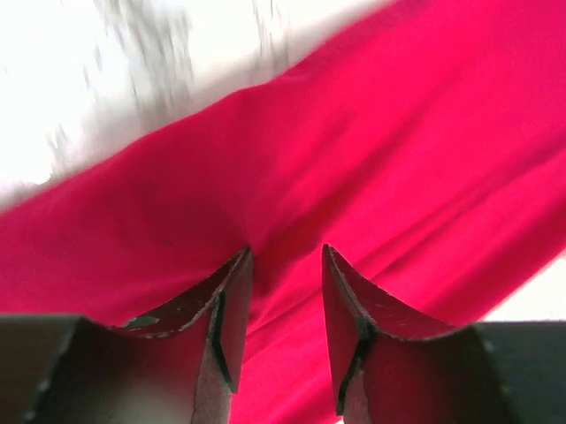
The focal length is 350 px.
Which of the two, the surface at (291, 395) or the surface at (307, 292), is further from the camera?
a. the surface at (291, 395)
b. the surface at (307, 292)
a. the surface at (291, 395)
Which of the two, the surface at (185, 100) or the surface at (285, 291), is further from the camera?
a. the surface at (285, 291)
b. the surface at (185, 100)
a. the surface at (285, 291)
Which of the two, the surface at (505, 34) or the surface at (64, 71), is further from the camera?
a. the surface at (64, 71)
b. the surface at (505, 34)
b. the surface at (505, 34)
